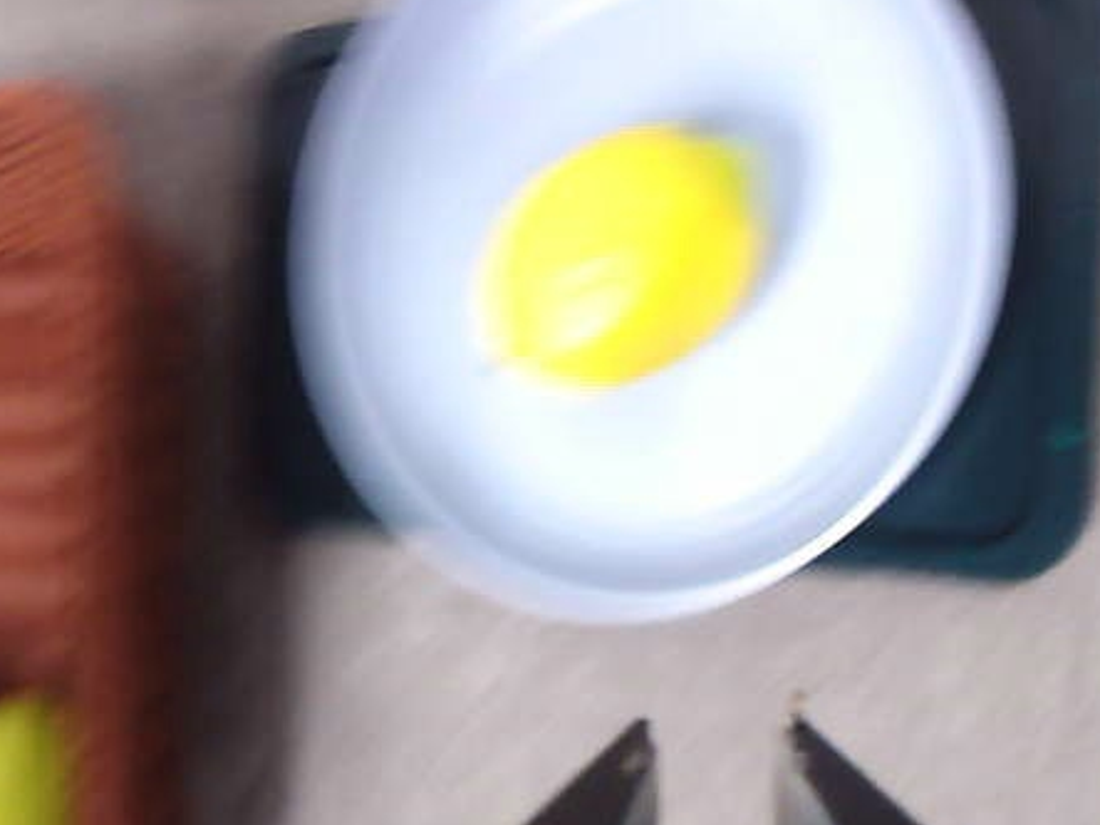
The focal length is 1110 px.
Q1. Not the length, the width: how wide is the lemon near (625, 251)?
A1. The real-world width of the lemon near (625, 251) is close to 0.069m.

Q2. What's the depth to the black tray?
A2. The distance between the lens and the black tray is 0.278m.

